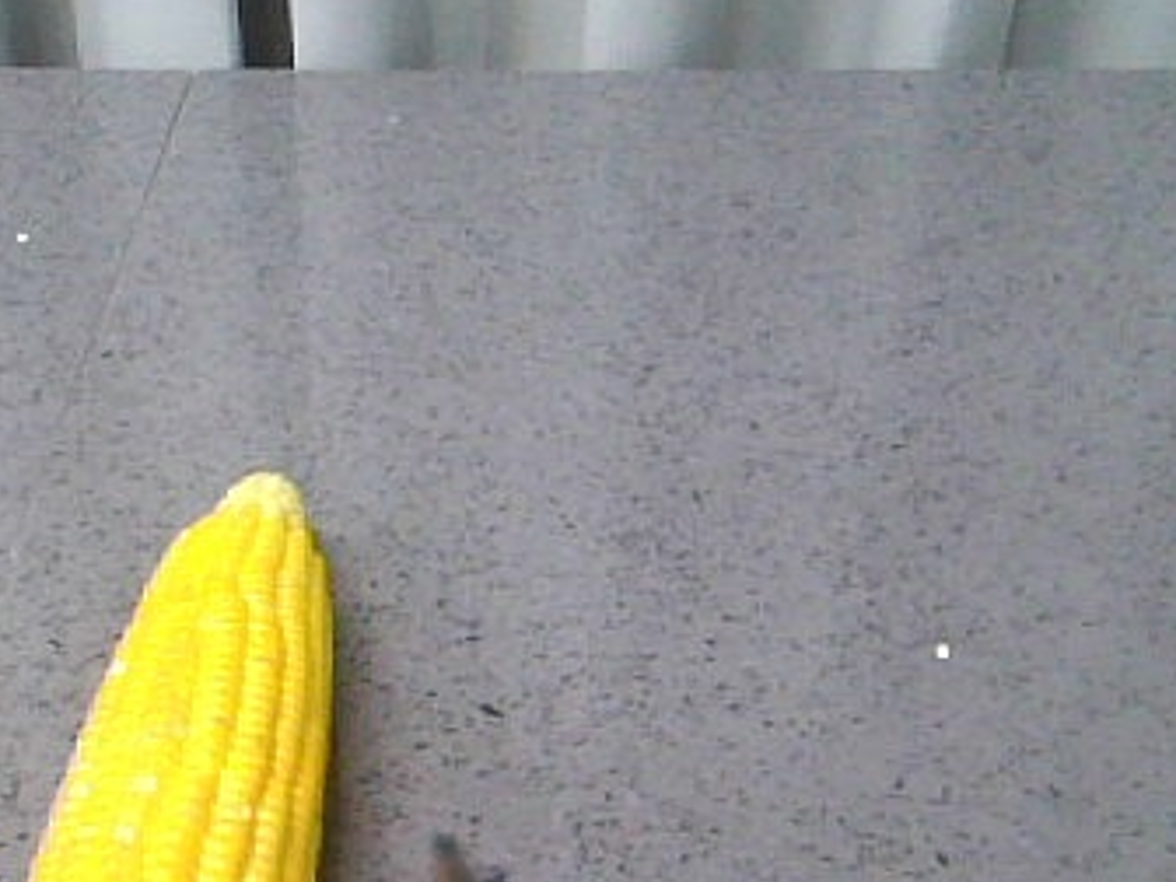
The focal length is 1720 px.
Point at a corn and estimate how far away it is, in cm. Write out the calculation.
Position in the image: (183, 827)
Opposite edges: (69, 773), (312, 871)
Size in pixels = √((312 − 69)² + (871 − 773)²) = 262 px
Physical size ≈ 4.8 cm
Depth = focal length × physical size ÷ size in pixels = 1720 × 4.8 ÷ 262 = 31.5 cm
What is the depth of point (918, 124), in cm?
62.2
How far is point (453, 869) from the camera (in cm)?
34.6
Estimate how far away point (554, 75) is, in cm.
66.6
